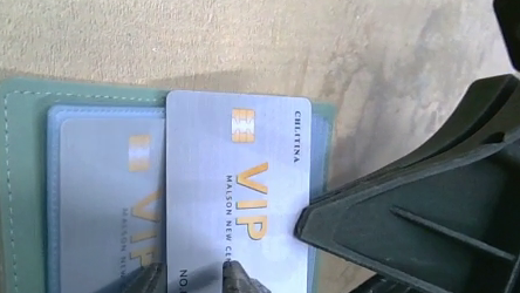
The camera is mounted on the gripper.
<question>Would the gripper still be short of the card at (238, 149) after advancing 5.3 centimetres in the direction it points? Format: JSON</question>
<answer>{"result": false}</answer>
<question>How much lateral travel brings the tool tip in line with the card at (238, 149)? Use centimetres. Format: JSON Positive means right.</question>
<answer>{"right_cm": 1.5}</answer>
